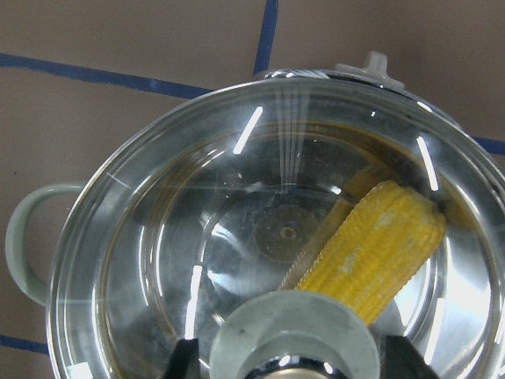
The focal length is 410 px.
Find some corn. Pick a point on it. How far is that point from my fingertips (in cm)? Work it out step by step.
Where the fingertips would meet: at (290, 353), depth ≈ 16.0 cm
Corn: at (394, 229), depth ≈ 22.8 cm
Ahead = object depth - fingertip depth = 22.8 - 16.0 = 6.8 cm
Right of the fingertips ≈ 6.3 cm
Down from the fingertips ≈ -4.5 cm
Total distance = √(ahead² + right² + down²) = √(6.8² + 6.3² + (-4.5)²) = 10.3 cm
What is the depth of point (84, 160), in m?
0.329
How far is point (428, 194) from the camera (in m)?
0.225
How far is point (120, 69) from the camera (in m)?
0.314
